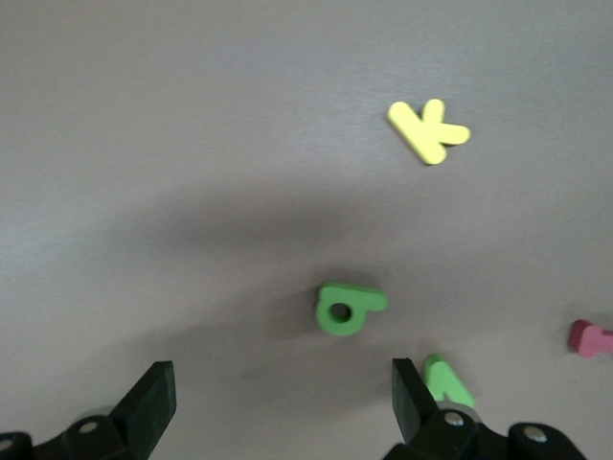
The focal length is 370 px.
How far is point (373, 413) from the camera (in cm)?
19.4
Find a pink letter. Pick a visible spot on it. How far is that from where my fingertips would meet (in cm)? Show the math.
Where the fingertips would meet: at (283, 366), depth ≈ 16.4 cm
Pink letter: at (591, 337), depth ≈ 17.6 cm
Ahead = object depth − fingertip depth = 17.6 − 16.4 = 1.2 cm
Right of the fingertips ≈ 14.6 cm
Down from the fingertips ≈ -0.9 cm
Distance = √(ahead² + right² + down²) = √(1.2² + 14.6² + (-0.9)²) = 14.7 cm
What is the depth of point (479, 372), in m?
0.19
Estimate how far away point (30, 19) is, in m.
0.17
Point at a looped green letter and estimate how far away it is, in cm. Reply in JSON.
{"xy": [347, 309], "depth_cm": 18.5}
